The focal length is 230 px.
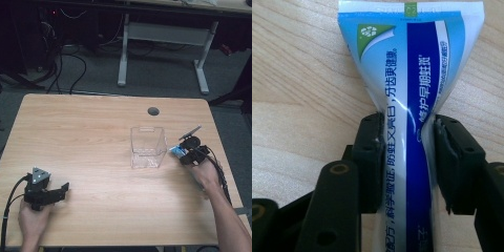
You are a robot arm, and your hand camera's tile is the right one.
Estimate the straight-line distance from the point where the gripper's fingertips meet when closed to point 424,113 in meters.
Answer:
0.036

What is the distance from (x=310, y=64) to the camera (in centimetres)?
11.0

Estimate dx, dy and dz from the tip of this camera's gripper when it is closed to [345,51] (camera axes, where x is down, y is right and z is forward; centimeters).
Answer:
(-4.5, -3.0, 0.0)

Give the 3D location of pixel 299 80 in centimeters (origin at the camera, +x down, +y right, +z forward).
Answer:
(-2.2, -3.7, 10.9)

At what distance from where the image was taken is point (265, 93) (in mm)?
108

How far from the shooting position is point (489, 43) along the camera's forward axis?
0.118 metres

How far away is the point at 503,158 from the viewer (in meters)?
0.117

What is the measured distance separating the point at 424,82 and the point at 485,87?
5.8 cm

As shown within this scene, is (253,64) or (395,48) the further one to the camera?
(253,64)

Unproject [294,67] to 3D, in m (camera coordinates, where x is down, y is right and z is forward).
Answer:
(-0.027, -0.039, 0.109)

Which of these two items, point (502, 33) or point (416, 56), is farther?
point (502, 33)

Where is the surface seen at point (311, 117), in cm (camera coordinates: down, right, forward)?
(-0.4, -3.1, 11.0)

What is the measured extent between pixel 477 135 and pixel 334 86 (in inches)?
3.02

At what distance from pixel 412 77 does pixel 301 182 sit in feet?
0.234

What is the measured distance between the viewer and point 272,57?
0.109 m

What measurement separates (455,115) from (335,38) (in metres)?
0.071

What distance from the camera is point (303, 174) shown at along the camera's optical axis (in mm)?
109

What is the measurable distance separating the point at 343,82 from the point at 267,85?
35 mm

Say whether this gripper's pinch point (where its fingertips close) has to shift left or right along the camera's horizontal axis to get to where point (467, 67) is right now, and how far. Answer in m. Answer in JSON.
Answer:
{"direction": "right", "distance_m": 0.032}

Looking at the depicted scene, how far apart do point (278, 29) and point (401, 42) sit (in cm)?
6.6

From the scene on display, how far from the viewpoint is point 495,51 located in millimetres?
118

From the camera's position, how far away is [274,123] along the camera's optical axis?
0.108 metres

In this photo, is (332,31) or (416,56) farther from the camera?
(332,31)

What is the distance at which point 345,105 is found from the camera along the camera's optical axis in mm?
111
